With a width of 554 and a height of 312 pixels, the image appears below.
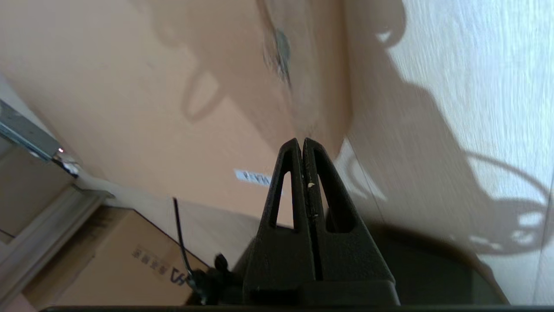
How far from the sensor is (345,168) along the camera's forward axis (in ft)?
1.34

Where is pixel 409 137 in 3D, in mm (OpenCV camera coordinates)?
(153, -23, 322)

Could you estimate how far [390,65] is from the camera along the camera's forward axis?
0.27 meters

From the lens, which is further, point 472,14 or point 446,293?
point 446,293

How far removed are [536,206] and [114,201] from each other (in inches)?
46.45

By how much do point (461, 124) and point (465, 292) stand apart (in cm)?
25.0

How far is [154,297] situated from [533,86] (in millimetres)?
1277

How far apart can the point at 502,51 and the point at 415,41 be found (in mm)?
67

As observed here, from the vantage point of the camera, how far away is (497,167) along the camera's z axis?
0.984 ft

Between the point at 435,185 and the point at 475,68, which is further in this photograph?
the point at 435,185

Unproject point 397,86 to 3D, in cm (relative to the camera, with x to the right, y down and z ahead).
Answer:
(12.3, -7.2, 28.4)

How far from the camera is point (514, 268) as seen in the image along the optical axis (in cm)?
40.1

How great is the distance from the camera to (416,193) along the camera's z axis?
1.250 feet

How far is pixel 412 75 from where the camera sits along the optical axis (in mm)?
269

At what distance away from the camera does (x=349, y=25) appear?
263 millimetres

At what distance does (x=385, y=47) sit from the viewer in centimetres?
26.2

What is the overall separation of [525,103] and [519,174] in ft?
0.30

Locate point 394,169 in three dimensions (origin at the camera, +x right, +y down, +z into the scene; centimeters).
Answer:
(15.5, 1.6, 36.8)

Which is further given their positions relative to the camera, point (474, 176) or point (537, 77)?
point (474, 176)

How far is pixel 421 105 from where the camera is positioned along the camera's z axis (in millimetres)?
288

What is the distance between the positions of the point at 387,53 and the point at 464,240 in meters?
0.31
